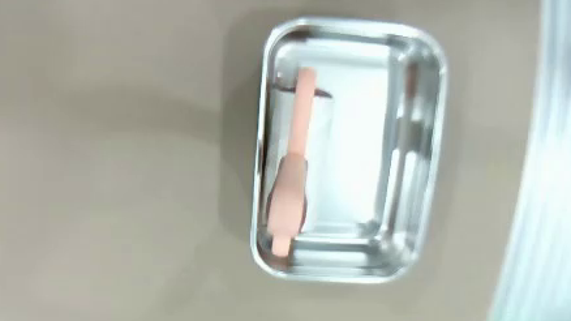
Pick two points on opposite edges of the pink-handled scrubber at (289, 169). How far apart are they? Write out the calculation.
Actual span ~ 13.7 cm
Edges: (282, 258), (298, 72)
Apparent span = sqrt((298 - 282)**2 + (258 - 72)**2) = 187 px
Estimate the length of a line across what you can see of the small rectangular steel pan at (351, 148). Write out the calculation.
Actual span ~ 18.7 cm
Edges: (337, 280), (359, 20)
Apparent span = sqrt((359 - 337)**2 + (280 - 20)**2) = 261 px
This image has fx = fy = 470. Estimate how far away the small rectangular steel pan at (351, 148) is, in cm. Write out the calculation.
Depth = focal length * actual span / apparent span = 470 * 18.7 / 261 = 33.7 cm
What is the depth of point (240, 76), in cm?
35.5
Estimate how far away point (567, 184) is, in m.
0.54
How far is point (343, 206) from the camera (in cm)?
38.9
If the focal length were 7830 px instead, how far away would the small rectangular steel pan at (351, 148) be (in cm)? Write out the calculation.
Depth = focal length * actual span / apparent span = 7830 * 18.7 / 261 = 561.0 cm
